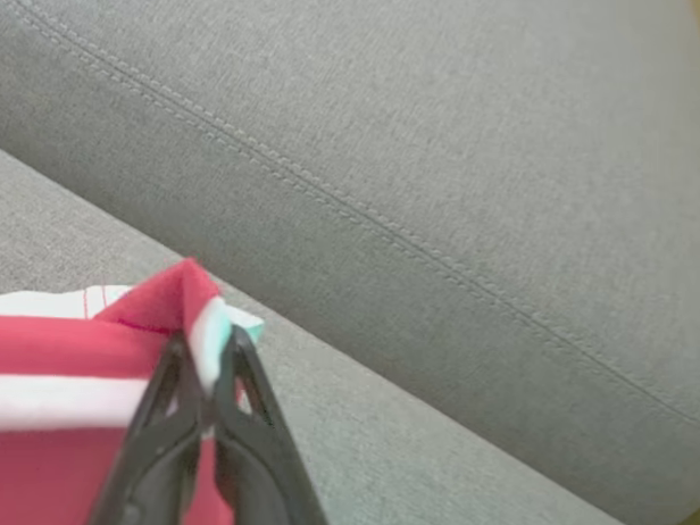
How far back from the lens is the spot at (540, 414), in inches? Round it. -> 14
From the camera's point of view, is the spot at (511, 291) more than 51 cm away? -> no
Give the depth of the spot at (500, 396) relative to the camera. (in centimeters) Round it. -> 34
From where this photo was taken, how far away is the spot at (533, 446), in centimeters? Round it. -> 35
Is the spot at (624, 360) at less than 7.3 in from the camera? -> no
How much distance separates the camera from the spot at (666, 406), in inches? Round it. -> 14
